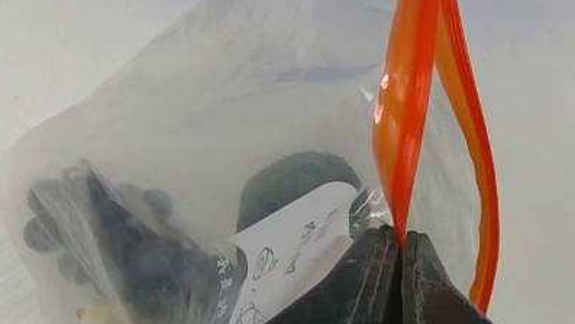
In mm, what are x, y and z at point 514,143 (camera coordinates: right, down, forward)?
(153, -12, 404)

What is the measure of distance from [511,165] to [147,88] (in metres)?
0.23

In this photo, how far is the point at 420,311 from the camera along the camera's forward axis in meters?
0.09

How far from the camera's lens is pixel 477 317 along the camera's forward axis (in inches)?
3.48

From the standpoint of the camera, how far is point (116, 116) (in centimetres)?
39.3

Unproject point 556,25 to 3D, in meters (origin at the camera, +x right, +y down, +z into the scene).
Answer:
(0.203, -0.105, 0.449)

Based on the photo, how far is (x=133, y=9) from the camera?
42.2cm

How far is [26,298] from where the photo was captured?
13.58 inches

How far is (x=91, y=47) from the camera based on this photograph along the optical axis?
408 millimetres

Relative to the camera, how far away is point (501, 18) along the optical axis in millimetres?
447

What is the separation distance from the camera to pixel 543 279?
14.42 inches

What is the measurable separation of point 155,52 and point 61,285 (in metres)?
0.15

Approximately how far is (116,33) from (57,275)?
0.495 feet

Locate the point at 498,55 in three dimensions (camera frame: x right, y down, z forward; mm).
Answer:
(151, -77, 433)

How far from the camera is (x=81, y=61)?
1.322ft
